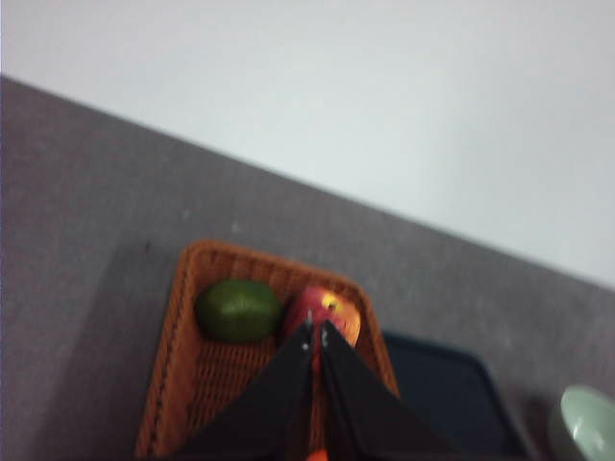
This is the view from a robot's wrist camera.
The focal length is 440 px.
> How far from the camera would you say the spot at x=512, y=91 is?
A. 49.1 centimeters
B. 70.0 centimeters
B. 70.0 centimeters
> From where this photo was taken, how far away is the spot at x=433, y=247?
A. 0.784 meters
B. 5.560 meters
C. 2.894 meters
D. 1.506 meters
A. 0.784 meters
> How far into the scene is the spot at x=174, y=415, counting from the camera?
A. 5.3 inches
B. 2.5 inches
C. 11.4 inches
C. 11.4 inches
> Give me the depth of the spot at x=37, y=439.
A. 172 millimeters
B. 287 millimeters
B. 287 millimeters
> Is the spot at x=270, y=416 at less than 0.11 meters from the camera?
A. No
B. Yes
B. Yes
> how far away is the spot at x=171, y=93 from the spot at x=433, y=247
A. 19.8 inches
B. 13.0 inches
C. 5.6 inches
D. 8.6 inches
A. 19.8 inches
